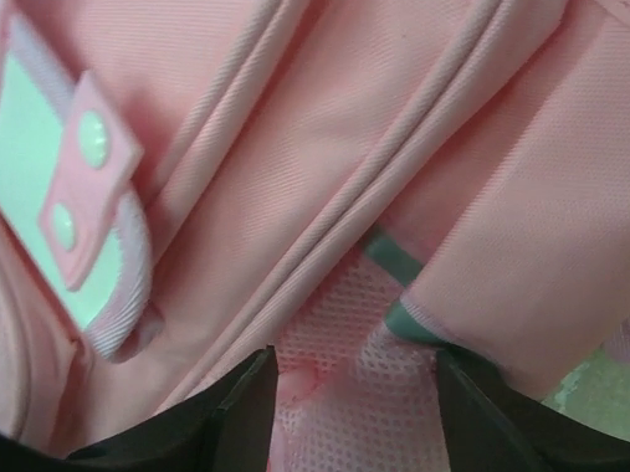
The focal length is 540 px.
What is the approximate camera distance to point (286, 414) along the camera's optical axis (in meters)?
0.15

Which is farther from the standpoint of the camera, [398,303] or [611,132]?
[398,303]

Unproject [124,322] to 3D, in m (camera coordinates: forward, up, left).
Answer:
(0.138, -0.021, 0.046)

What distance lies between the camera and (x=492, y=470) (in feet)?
0.27

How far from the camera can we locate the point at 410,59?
102mm

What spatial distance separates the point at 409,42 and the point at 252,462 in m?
0.09

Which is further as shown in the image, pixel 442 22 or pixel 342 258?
pixel 342 258

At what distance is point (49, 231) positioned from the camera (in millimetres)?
145

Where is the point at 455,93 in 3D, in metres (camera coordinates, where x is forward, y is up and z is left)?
(0.099, 0.027, -0.026)

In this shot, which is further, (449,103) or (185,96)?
(185,96)

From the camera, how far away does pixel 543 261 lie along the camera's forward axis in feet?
0.35

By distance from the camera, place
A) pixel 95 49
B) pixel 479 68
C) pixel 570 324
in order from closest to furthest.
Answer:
pixel 479 68 < pixel 570 324 < pixel 95 49

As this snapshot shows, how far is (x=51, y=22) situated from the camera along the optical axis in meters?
0.14

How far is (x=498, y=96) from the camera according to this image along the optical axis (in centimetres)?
10.9

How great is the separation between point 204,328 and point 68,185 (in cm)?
4.8

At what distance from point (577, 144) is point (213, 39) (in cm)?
7.9

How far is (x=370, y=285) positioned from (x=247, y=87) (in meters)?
0.06

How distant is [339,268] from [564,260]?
0.171ft

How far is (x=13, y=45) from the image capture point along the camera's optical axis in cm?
13.9

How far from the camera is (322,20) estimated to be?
0.11 meters

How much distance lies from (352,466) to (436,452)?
0.072ft

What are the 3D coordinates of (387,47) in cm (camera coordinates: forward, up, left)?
(10.4, 3.7, -1.4)

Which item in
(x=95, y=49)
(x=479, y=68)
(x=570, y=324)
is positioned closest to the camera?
(x=479, y=68)
